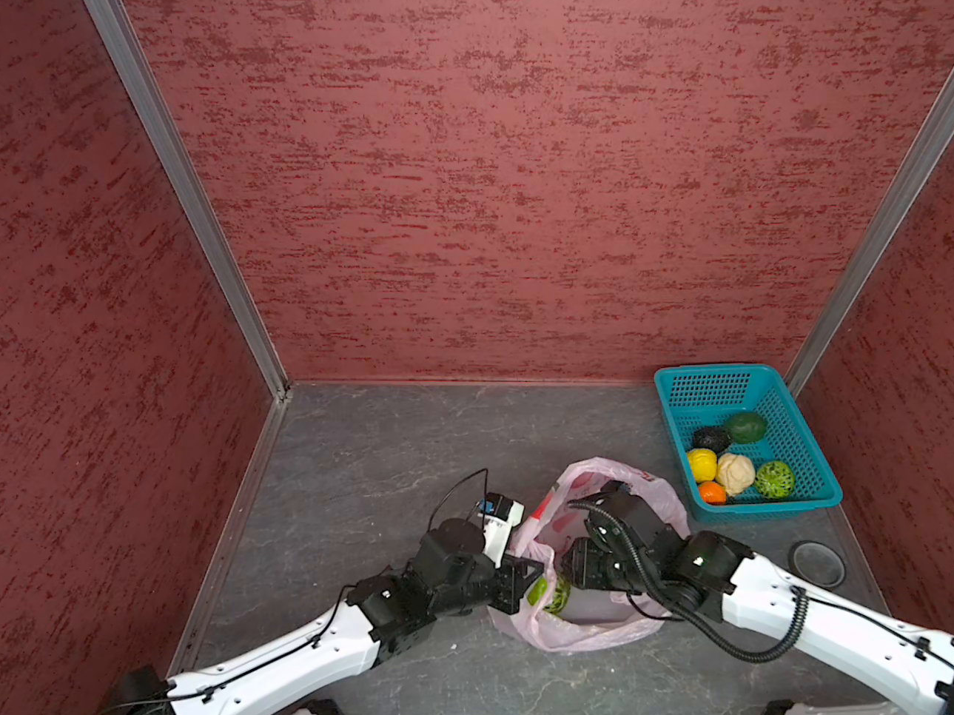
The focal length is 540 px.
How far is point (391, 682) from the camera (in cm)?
82.7
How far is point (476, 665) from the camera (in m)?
0.843
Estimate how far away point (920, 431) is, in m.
0.889
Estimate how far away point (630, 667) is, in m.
0.844
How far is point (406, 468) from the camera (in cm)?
108.7
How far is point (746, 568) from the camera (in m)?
0.538
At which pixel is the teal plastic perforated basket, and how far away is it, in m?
(743, 441), 1.114 m
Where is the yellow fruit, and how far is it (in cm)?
(704, 463), 102.8 cm
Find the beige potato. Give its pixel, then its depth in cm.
(736, 472), 101.7 cm
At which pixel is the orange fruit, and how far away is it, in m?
(710, 491), 0.992 m
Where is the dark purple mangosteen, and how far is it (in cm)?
(709, 437), 108.3 cm
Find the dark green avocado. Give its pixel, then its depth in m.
(746, 426), 1.095 m
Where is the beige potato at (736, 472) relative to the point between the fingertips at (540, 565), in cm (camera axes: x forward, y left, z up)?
24.5, -38.5, 11.8
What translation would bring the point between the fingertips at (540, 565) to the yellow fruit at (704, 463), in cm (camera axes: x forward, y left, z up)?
25.6, -32.9, 13.4
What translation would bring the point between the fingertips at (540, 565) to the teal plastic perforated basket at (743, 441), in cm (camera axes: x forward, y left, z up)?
34.2, -44.0, 17.6
